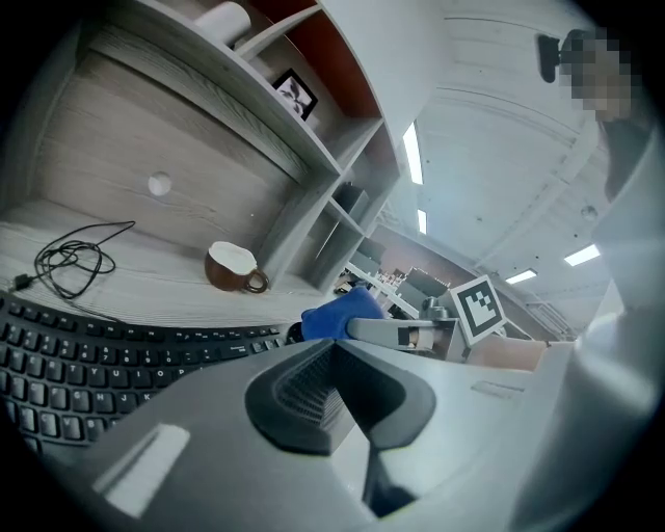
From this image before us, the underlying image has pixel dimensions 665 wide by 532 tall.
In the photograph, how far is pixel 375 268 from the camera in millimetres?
2576

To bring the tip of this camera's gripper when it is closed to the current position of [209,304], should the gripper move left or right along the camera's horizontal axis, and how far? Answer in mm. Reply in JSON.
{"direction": "left", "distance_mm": 203}

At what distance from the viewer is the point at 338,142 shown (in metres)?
0.381

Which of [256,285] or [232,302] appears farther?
[256,285]

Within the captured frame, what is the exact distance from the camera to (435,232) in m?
3.948

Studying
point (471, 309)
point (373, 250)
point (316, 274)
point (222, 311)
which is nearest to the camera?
point (471, 309)

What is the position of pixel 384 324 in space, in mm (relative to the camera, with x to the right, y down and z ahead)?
(60, 69, 166)

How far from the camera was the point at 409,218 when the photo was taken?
427.5cm

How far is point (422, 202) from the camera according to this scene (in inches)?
128.56

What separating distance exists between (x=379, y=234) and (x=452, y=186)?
338.2 cm

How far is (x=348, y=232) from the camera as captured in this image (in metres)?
0.608

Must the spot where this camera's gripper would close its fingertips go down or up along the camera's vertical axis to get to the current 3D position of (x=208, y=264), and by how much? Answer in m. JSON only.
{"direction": "up", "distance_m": 0.053}

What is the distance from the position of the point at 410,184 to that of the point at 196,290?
3812 mm

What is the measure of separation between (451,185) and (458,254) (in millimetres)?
2720

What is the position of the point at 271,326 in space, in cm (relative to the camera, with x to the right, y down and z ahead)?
(-9.3, 9.7, 22.5)

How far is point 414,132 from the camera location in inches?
55.18

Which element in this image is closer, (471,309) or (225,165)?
(471,309)

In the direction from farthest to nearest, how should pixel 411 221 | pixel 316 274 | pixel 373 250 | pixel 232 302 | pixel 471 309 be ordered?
pixel 411 221 → pixel 373 250 → pixel 316 274 → pixel 232 302 → pixel 471 309

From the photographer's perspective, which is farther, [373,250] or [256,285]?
[373,250]

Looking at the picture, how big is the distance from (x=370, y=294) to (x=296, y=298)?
259mm

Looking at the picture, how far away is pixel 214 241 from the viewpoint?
0.342 meters

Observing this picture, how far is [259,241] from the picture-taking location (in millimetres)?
435

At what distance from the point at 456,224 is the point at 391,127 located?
3.653 metres

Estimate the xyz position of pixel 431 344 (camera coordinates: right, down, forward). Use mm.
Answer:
(113, 92, 149)

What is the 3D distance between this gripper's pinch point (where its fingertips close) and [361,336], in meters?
0.076

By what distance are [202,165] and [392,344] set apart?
459 mm

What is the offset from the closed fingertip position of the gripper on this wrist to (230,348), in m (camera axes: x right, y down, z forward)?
(-0.122, 0.042, 0.036)
